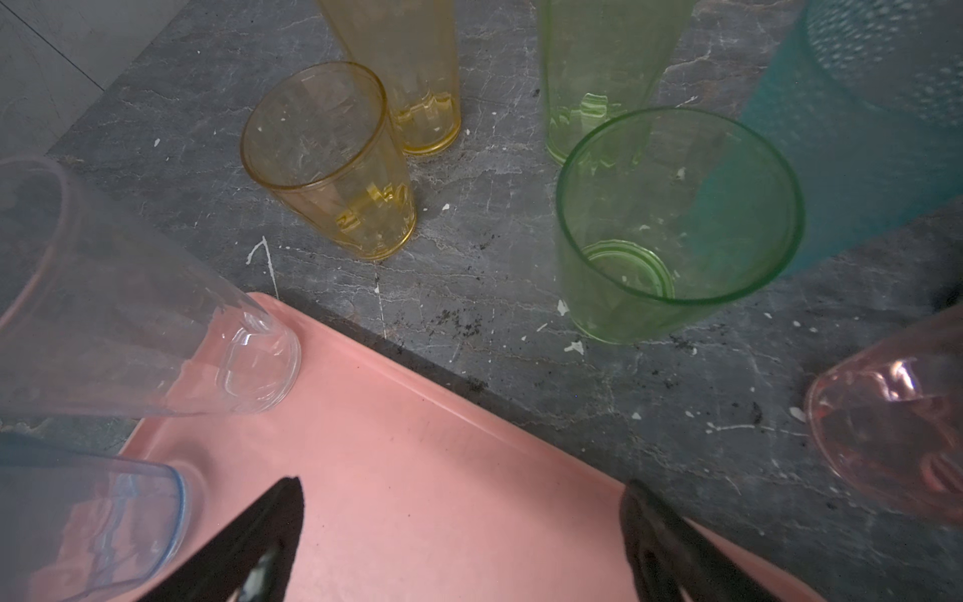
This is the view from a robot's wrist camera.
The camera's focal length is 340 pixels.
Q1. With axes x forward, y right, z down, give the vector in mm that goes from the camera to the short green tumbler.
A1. 180, 120, -33

